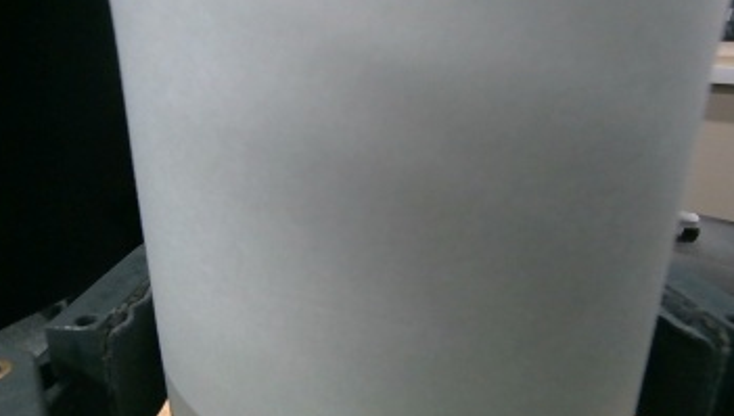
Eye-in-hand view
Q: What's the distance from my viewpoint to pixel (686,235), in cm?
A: That's 178 cm.
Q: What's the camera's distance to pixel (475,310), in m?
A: About 0.05 m.
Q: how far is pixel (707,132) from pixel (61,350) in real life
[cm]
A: Straight line: 150 cm.
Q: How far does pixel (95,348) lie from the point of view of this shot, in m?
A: Close to 0.06 m.
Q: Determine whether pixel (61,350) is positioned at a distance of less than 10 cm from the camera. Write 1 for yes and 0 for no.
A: 1
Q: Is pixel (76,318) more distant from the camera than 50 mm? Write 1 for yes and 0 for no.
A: 1
